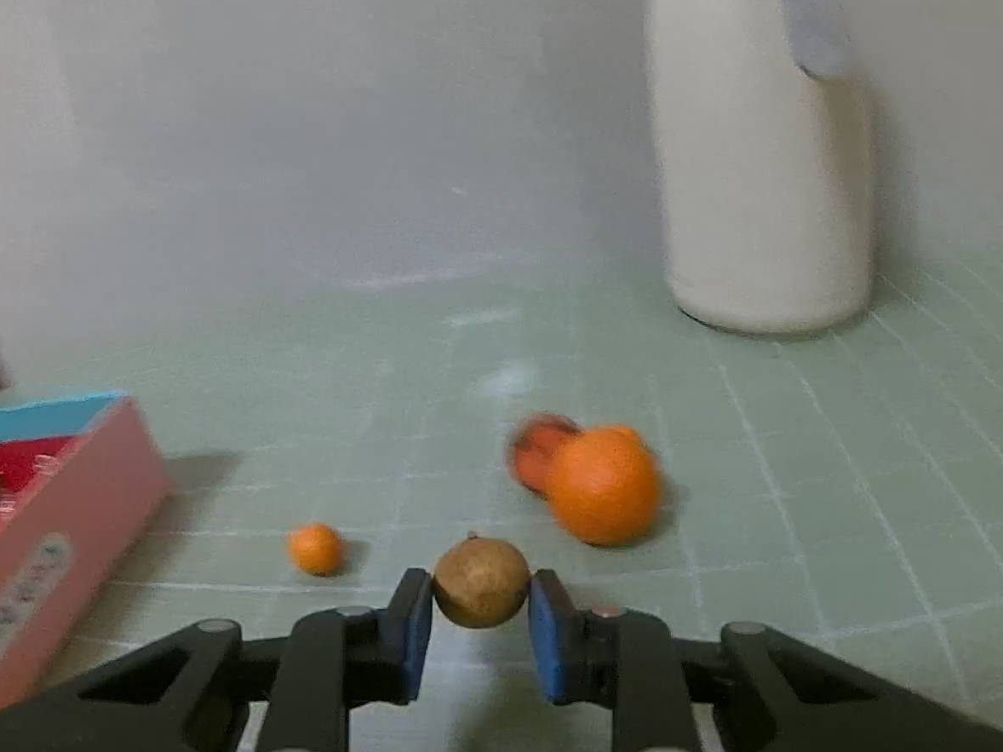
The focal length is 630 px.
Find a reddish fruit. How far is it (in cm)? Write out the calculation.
Position in the image: (537, 450)
Endpoints: (518, 482), (558, 414)
Size in the image = √((558 − 518)² + (482 − 414)²) = 79 px
Physical size ≈ 2.9 cm
Depth = focal length × physical size ÷ size in the image = 630 × 2.9 ÷ 79 = 23.1 cm
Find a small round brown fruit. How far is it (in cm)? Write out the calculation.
Position in the image: (480, 579)
Endpoints: (440, 610), (522, 555)
Size in the image = √((522 − 440)² + (610 − 555)²) = 99 px
Physical size ≈ 2.0 cm
Depth = focal length × physical size ÷ size in the image = 630 × 2.0 ÷ 99 = 12.7 cm
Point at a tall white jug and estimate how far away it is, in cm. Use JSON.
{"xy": [765, 138], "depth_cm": 26.4}
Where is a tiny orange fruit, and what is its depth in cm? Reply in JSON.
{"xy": [316, 548], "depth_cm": 21.9}
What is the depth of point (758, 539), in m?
0.20
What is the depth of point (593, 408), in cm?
29.4
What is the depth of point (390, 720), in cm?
16.6
